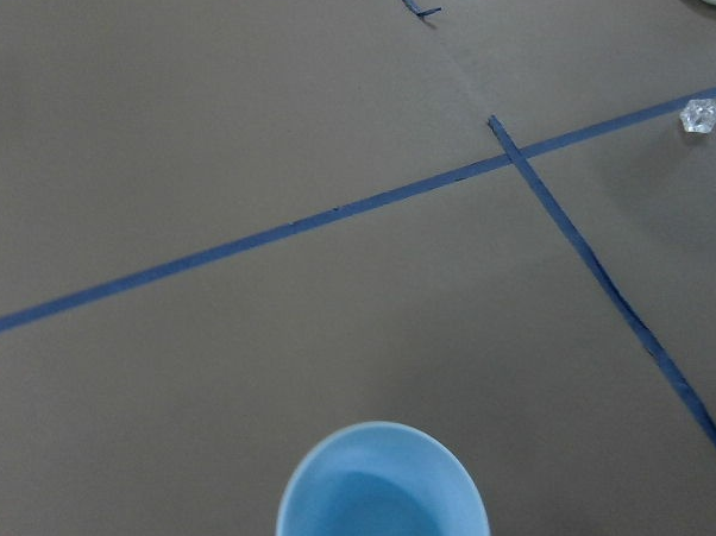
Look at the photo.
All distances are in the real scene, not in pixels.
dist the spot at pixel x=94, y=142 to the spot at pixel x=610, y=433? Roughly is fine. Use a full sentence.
A straight line from the spot at pixel x=94, y=142 to the spot at pixel x=610, y=433 would be 0.39 metres long.

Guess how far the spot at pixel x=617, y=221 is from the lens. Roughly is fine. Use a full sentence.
From the viewpoint of this photo, the spot at pixel x=617, y=221 is 0.37 metres away.

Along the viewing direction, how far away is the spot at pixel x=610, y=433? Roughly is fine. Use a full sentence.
The distance between the camera and the spot at pixel x=610, y=433 comes out to 0.30 metres.

